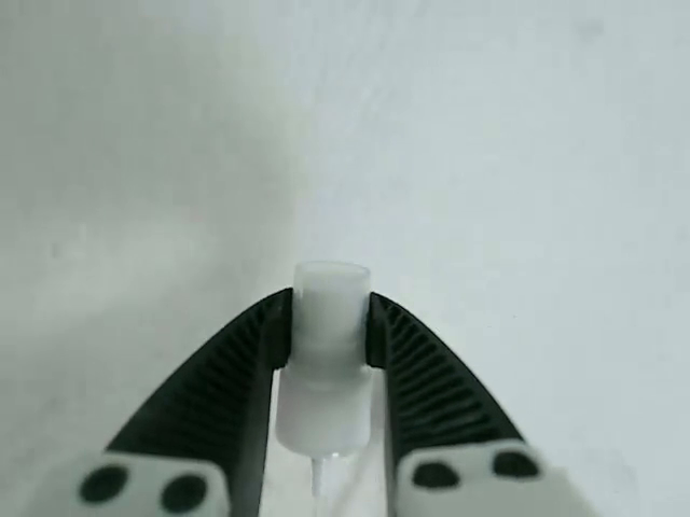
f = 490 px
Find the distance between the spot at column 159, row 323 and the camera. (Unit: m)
It's about 0.174 meters away.
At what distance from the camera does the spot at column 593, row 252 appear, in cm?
Roughly 23.6 centimeters from the viewpoint.
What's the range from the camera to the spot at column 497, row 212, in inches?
Somewhere near 8.4 inches.
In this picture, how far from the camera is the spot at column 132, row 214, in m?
Approximately 0.167 meters.
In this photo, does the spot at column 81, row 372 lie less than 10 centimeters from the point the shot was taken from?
No.
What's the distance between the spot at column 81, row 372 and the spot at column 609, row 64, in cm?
Estimated: 25.3 centimeters.
